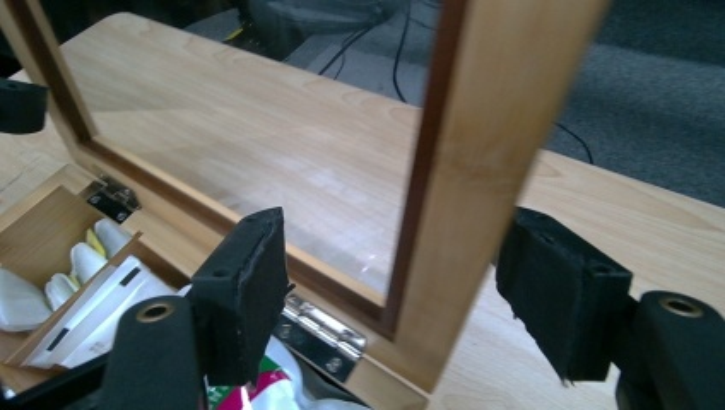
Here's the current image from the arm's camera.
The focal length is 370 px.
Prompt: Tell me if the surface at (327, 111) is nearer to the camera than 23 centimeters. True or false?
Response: False.

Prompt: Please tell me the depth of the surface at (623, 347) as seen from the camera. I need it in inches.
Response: Maybe 2.6 inches.

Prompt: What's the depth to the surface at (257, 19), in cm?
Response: Looks like 160.4 centimeters.

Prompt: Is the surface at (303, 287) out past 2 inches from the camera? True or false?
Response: True.

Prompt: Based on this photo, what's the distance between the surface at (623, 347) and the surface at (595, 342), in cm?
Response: Roughly 0.4 centimeters.

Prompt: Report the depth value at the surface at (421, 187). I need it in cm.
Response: It's about 8.3 centimeters away.

